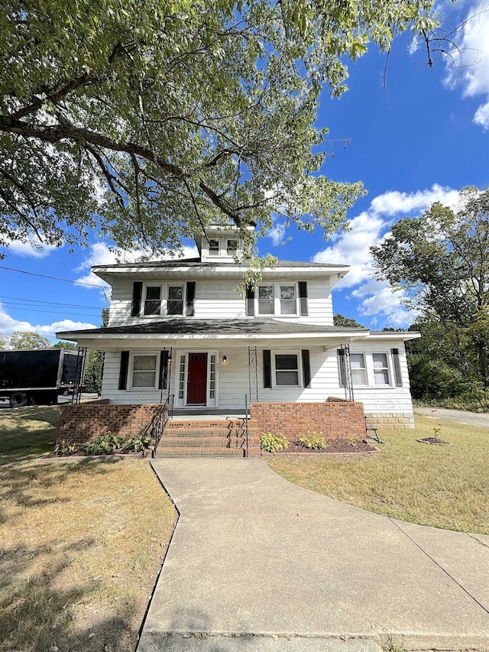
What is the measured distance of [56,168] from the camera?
8430 millimetres

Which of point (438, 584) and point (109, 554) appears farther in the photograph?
point (109, 554)

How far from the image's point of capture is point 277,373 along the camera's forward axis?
10820 millimetres

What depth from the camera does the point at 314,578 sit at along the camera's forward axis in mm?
2707

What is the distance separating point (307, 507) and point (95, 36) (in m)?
7.31

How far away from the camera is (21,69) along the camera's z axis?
432cm

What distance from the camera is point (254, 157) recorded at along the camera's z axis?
6953 millimetres

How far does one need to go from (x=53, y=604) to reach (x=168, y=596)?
96 centimetres

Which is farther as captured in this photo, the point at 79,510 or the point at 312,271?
the point at 312,271

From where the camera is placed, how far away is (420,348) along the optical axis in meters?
22.3

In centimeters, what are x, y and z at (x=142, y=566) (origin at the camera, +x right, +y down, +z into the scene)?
(-106, 248, 293)

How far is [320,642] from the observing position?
2.02 metres

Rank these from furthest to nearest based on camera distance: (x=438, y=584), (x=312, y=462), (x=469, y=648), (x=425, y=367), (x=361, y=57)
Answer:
(x=425, y=367), (x=312, y=462), (x=361, y=57), (x=438, y=584), (x=469, y=648)

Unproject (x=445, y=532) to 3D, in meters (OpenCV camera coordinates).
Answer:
(2.54, 2.62, 3.59)

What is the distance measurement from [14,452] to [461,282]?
26487 millimetres

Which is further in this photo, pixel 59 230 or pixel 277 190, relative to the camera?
pixel 59 230

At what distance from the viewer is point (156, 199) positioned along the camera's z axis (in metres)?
8.77

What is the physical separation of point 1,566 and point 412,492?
572 centimetres

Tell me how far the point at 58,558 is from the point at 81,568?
407mm

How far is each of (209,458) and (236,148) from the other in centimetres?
751

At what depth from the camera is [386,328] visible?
35.3m

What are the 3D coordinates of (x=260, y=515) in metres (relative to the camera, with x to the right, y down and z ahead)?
(0.23, 2.70, 4.04)

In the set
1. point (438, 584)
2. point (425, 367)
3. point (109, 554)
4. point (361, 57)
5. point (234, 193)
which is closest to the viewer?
point (438, 584)
